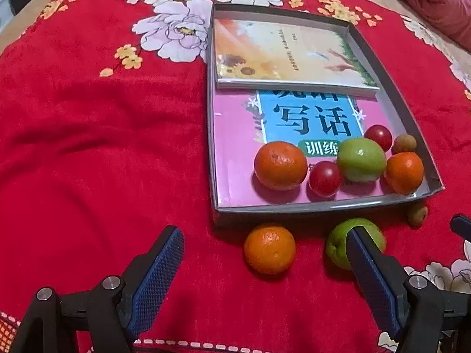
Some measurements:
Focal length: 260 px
the red tomato seen at column 325, row 181 observed depth: 20.5 cm
the red tomato seen at column 325, row 181 real width: 2.8 cm
the green apple seen at column 362, row 160 distance to camera: 21.1 cm
